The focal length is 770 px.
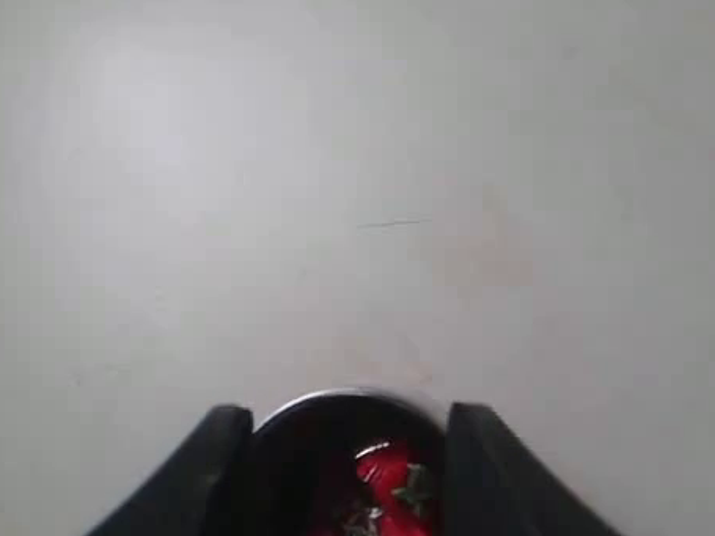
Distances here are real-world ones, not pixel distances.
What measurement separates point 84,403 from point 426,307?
0.130 metres

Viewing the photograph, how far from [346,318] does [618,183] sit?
10.3cm

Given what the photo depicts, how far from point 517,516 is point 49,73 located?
30.4 centimetres

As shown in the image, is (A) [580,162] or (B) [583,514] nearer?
(B) [583,514]

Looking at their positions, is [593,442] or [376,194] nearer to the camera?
[593,442]

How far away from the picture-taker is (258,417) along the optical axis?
269mm

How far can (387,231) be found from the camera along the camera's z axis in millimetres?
276

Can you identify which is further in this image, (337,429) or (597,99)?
(597,99)

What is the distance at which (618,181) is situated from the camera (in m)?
0.261

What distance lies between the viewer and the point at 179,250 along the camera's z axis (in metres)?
0.292

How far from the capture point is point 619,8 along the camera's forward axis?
0.906 ft

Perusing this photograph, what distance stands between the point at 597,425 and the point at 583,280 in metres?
0.046

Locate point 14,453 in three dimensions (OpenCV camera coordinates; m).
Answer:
(-0.125, 0.068, 0.285)

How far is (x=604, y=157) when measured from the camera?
0.264 meters

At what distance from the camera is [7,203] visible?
31.5cm

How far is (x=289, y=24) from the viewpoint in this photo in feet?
1.005

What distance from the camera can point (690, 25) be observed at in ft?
0.881

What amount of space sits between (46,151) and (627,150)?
0.739ft

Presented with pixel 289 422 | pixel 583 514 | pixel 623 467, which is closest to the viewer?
pixel 583 514

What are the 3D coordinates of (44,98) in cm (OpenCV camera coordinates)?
(-13.1, -7.1, 32.4)

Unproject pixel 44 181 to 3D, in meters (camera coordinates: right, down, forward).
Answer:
(-0.126, -0.035, 0.313)

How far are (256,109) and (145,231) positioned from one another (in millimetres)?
64

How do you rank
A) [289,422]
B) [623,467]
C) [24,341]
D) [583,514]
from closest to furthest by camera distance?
[583,514]
[289,422]
[623,467]
[24,341]
